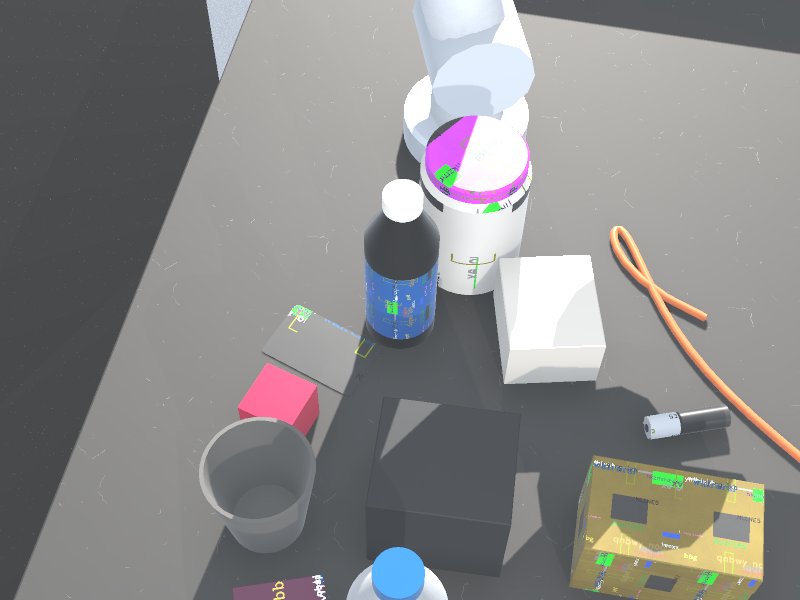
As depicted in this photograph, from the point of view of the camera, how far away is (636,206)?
1046mm

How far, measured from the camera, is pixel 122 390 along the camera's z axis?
93.4cm

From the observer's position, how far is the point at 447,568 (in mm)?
849

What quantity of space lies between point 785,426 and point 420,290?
311mm

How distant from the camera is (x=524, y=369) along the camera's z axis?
3.029 feet

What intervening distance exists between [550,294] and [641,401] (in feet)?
0.37

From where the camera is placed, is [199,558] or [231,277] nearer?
[199,558]

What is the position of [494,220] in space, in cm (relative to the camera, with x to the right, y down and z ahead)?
(7.3, -6.2, 90.2)

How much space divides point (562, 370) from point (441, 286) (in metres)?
0.13

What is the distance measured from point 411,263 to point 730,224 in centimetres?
33.6

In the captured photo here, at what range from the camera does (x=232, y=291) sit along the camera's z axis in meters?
0.99

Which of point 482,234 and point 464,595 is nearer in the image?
point 464,595

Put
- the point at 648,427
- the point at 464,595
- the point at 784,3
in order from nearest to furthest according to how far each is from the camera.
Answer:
the point at 464,595
the point at 648,427
the point at 784,3

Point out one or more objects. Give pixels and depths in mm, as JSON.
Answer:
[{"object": "cup", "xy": [259, 481], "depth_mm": 881}, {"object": "bottle", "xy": [401, 268], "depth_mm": 865}]

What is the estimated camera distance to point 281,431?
2.726 ft

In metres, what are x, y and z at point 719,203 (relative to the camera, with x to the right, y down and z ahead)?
(0.288, -0.087, 1.049)

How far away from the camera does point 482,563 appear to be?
0.83m

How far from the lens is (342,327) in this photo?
3.181 feet
